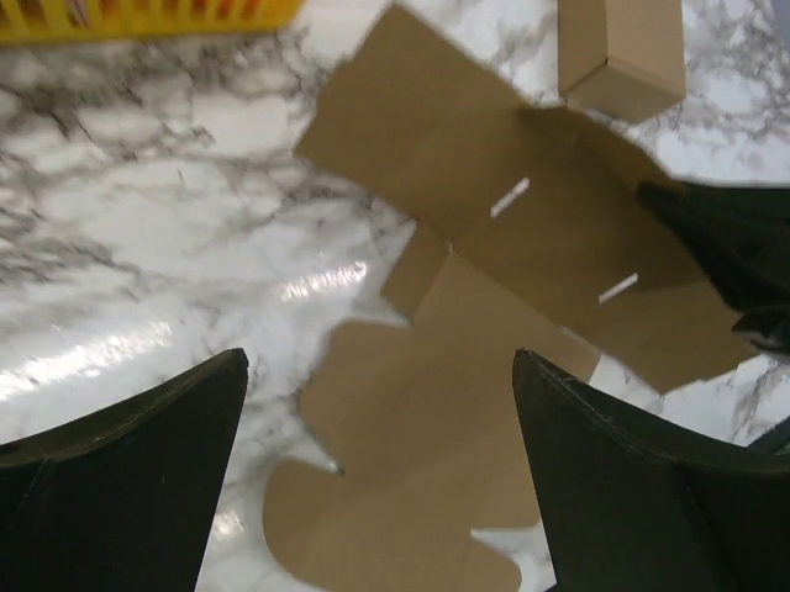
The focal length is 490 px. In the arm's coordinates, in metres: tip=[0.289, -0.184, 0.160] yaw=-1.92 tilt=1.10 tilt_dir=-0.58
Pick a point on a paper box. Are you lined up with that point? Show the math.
Paper box: pixel (410, 406)
Going straight down, the gripper lands at: (282, 375)
Offset right in the image ≈ 0.082 m
Offset up in the image ≈ -0.019 m
Image right, in the arm's axes = (cos(yaw), sin(yaw)) = (cos(-1.92), sin(-1.92)) = (-0.342, -0.940)
Image up, in the arm's axes = (-sin(yaw), cos(yaw)) = (0.940, -0.342)
Move = offset right · image right + offset up · image up = 0.082 · (-0.342, -0.940) + (-0.019) · (0.940, -0.342) = (-0.046, -0.071) m
Target = tip + move = (0.289, -0.184) + (-0.046, -0.071) = (0.243, -0.255) m
Distance to move = √((-0.046)² + (-0.071)²) = 0.085 m
Lined up (within 0.02 m)? 0.085 ≥ 0.02, so no
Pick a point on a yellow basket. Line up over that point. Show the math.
Yellow basket: pixel (29, 21)
Going straight down, the gripper lands at: (282, 375)
Offset right in the image ≈ -0.135 m
Offset up in the image ≈ 0.169 m
Image right, in the arm's axes = (cos(yaw), sin(yaw)) = (cos(-1.92), sin(-1.92)) = (-0.342, -0.940)
Image up, in the arm's axes = (-sin(yaw), cos(yaw)) = (0.940, -0.342)
Move = offset right · image right + offset up · image up = -0.135 · (-0.342, -0.940) + 0.169 · (0.940, -0.342) = (0.205, 0.069) m
Target = tip + move = (0.289, -0.184) + (0.205, 0.069) = (0.494, -0.115) m
Distance to move = √(0.205² + 0.069²) = 0.216 m
Lined up already (within 0.02 m)? 0.216 ≥ 0.02, so no
